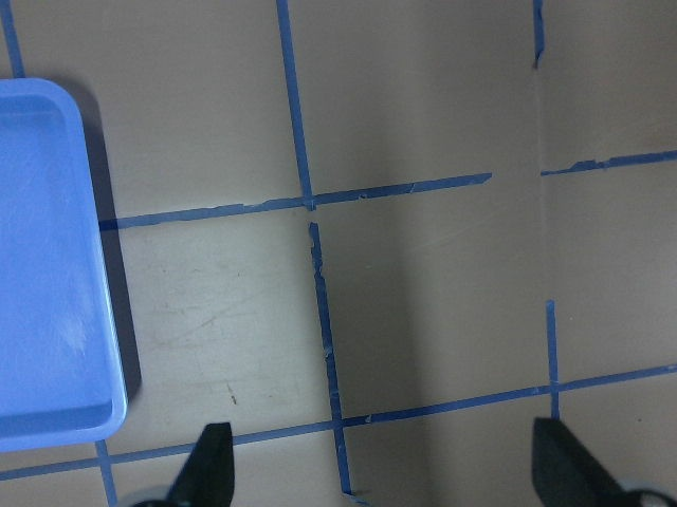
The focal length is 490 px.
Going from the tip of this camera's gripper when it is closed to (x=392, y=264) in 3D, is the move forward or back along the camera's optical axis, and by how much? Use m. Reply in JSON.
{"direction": "forward", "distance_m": 0.337}

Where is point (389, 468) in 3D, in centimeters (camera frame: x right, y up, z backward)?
(5.3, -23.3, -53.5)

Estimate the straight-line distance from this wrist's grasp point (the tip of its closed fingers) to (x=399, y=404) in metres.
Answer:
0.380

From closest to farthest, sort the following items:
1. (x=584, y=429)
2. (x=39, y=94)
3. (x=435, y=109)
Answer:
(x=39, y=94) → (x=435, y=109) → (x=584, y=429)

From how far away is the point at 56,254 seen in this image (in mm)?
458

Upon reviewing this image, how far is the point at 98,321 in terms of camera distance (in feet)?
1.546

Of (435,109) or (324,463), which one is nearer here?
(435,109)

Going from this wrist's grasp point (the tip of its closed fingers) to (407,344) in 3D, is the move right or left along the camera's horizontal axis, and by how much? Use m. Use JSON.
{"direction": "right", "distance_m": 0.057}

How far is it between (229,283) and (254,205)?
0.081 metres

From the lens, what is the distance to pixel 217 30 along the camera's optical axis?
0.443m

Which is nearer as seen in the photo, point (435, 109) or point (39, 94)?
point (39, 94)

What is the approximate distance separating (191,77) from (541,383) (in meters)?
0.476

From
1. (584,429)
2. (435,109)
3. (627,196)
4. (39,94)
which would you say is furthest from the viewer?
(584,429)

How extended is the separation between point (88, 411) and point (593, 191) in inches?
21.83

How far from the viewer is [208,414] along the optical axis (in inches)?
19.76

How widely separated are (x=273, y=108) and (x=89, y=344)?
0.947 feet

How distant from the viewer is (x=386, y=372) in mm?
516

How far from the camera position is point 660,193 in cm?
51.7

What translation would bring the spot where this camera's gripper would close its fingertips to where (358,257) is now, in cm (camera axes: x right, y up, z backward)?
(0.4, 5.6, -33.2)

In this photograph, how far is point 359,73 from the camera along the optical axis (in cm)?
46.3

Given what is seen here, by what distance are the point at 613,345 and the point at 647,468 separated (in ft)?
0.542

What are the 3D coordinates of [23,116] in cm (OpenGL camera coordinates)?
(-28.2, 12.4, -43.5)

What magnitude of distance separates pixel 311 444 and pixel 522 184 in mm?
348

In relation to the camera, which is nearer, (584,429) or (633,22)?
(633,22)

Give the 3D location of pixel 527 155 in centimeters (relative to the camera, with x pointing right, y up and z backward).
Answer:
(18.7, 10.1, -49.4)

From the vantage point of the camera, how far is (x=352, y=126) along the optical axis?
0.470 metres

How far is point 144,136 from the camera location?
1.480ft
